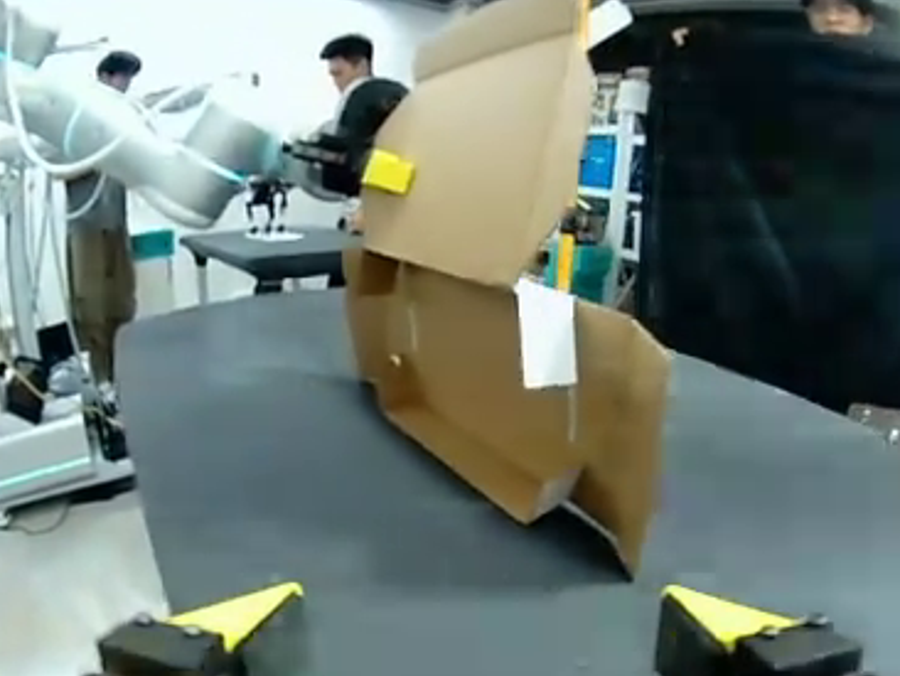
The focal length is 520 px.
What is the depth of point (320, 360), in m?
0.565
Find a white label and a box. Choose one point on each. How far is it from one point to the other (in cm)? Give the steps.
White label: at (544, 333), depth ≈ 25.5 cm
Box: at (478, 394), depth ≈ 38.4 cm
Difference across the image ≈ 4.4 cm
Depth difference = 38.4 − 25.5 = 12.9 cm
Total distance = √(difference across the image² + depth difference²) = √(4.4² + 12.9²) = 13.6 cm
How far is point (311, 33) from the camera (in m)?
2.647
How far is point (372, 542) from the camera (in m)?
0.287
